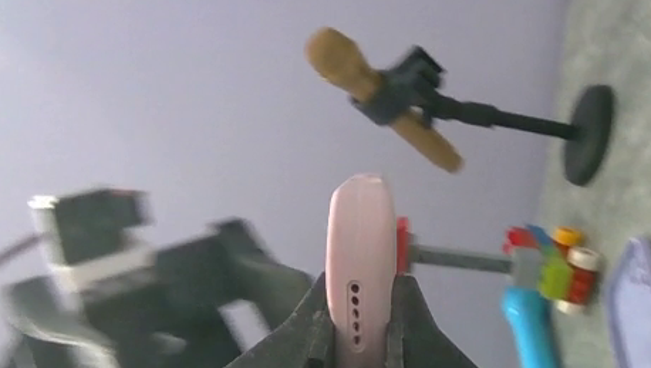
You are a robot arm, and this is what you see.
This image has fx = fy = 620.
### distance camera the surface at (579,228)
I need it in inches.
I'd say 24.7 inches.

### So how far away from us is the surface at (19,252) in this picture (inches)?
33.7 inches, roughly.

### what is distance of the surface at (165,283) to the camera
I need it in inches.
The surface at (165,283) sits about 14.5 inches away.

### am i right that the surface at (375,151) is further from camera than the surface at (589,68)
Yes

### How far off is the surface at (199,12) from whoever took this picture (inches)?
It's roughly 35.3 inches from the lens.

